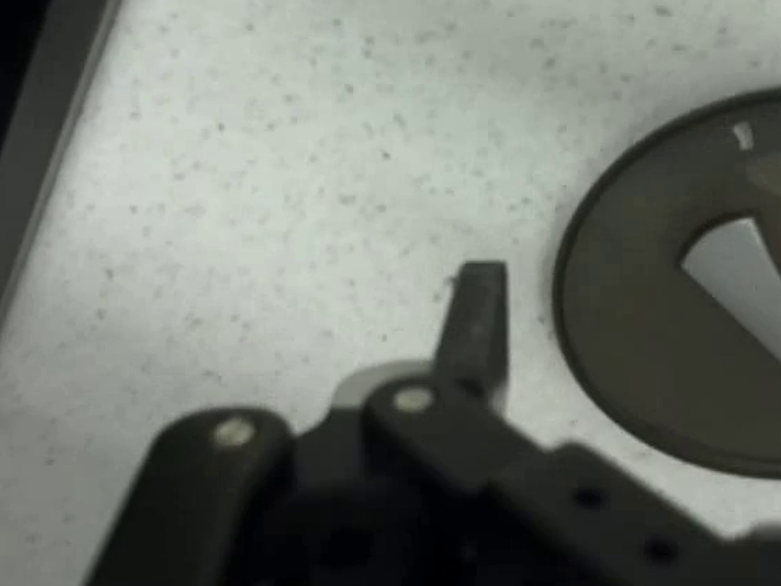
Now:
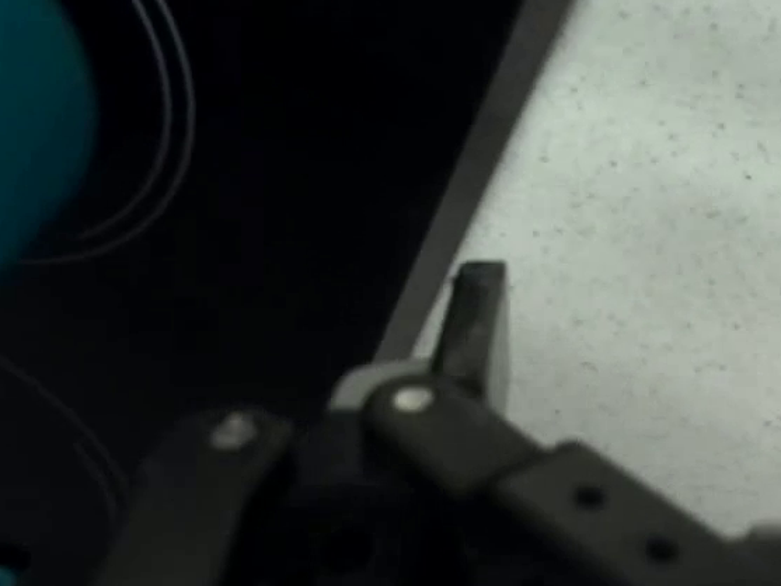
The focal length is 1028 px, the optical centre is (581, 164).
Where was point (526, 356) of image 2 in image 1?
[138, 361]
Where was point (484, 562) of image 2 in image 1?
on the gripper
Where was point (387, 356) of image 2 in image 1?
out of view
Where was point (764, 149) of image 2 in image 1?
[404, 122]
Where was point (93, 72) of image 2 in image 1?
out of view
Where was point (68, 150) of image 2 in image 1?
out of view
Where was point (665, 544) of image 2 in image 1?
on the gripper
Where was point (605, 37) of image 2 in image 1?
out of view
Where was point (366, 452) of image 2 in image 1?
on the gripper
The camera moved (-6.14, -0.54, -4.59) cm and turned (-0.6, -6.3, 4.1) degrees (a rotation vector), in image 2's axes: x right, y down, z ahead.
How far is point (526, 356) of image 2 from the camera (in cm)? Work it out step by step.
Same point in image 1: (138, 361)
Lens distortion: small
With the camera's turn undone = (138, 361) rotated by (0.6, 6.3, -4.1) degrees = (281, 368)
Parallax in x = 281 − 526 = -245 px
Pixels from centre = 281 − 581 = -300 px
Depth = (focal length × move right − pixels from centre × move ahead) / parallax = (1028 × (-6.14) − (-300) × (-4.59)) / (-245) = (-6311.92 − 1377) / (-245) = -7688.92 / (-245) = 31.4 cm
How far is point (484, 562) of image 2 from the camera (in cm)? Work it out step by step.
Same point in image 1: it moves with the camera, so can't triangulate
Depth by eye ≈ 9.5 cm
